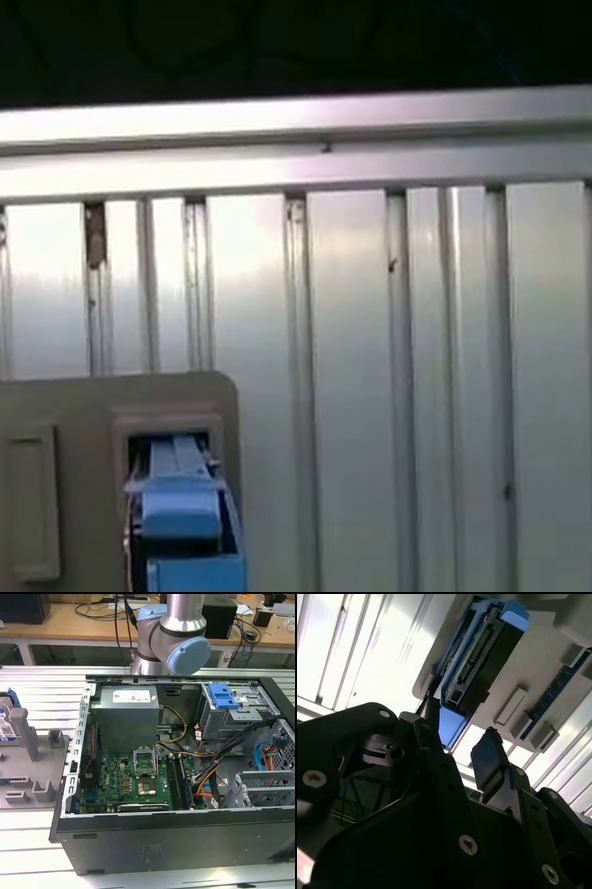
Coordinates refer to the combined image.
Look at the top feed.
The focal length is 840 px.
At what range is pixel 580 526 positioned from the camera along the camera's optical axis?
354 millimetres

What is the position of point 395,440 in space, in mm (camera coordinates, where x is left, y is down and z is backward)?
(-39, 58, -344)

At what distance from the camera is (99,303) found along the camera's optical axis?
33.1 centimetres

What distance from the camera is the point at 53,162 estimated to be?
1.070ft

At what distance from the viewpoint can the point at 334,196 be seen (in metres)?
0.34

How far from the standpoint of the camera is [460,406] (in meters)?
0.35

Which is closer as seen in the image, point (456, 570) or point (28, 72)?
point (456, 570)

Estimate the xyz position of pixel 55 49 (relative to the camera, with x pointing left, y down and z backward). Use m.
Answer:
(0.330, -0.340, -1.135)

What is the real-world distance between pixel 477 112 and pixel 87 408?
7.62 inches

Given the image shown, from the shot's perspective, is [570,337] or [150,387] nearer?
[150,387]

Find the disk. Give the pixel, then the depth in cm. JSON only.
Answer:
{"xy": [194, 586], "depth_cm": 16.8}

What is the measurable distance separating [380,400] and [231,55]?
0.92 meters

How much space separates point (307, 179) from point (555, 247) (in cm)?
10.3

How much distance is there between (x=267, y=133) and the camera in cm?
34.0

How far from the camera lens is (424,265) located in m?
0.35

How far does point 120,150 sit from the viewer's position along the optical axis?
0.33 m

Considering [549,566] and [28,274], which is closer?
[28,274]

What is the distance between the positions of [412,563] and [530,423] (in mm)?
74
